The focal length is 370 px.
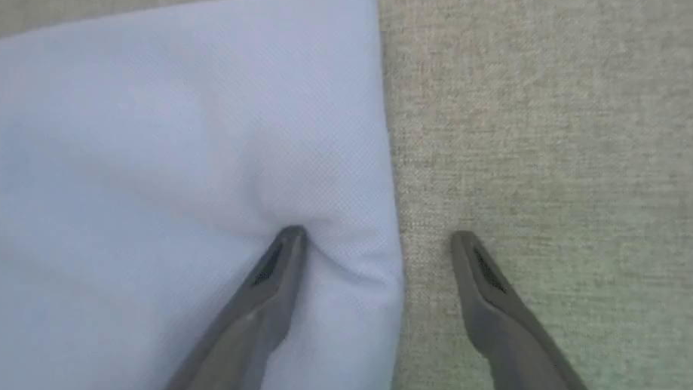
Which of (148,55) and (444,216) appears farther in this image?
(148,55)

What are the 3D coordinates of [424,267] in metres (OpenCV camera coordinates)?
(0.021, 0.019, 0.096)

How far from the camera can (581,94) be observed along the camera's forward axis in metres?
0.088

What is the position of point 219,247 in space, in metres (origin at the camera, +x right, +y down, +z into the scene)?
(-0.037, 0.015, 0.111)

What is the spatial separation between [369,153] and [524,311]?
5.2 cm

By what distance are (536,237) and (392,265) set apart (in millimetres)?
36

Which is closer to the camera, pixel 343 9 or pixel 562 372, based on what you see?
pixel 562 372

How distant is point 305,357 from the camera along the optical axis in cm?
9.8

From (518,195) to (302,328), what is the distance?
2.56 inches

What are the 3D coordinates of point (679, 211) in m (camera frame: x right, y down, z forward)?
(0.075, 0.004, 0.079)

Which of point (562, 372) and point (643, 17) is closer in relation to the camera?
point (562, 372)

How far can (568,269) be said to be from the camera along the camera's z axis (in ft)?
0.279

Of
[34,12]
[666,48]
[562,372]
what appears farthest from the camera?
[34,12]

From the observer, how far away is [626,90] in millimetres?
85

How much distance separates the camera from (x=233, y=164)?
0.347 ft

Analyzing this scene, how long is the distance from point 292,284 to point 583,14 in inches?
3.85

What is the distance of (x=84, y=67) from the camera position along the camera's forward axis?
12.1 centimetres

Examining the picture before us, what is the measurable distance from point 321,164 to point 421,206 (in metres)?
0.028

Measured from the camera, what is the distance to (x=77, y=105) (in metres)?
0.120

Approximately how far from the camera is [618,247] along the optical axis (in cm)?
8.2

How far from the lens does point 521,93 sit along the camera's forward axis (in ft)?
0.304

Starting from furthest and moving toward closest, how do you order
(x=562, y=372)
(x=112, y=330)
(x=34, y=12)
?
(x=34, y=12) > (x=112, y=330) > (x=562, y=372)
